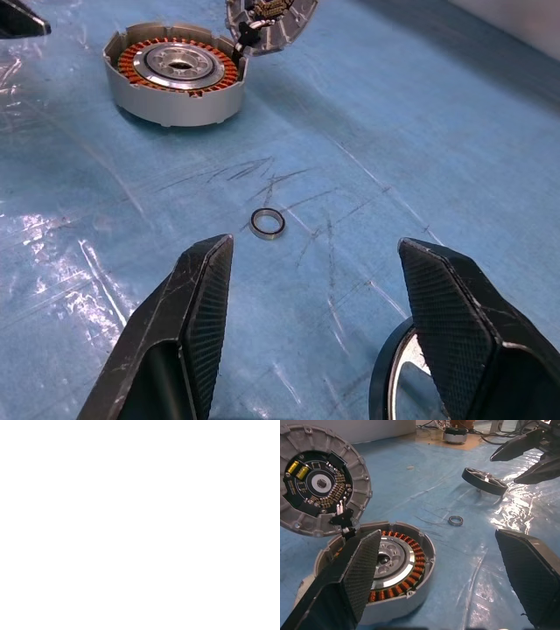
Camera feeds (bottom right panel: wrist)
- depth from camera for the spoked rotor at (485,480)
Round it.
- 28 centimeters.
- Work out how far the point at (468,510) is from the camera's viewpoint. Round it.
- That's 26 centimeters.
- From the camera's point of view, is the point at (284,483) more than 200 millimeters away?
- no
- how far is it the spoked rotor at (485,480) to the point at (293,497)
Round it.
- Somewhere around 26 centimeters.
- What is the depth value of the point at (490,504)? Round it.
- 28 centimeters or so.
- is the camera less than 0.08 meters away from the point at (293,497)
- no
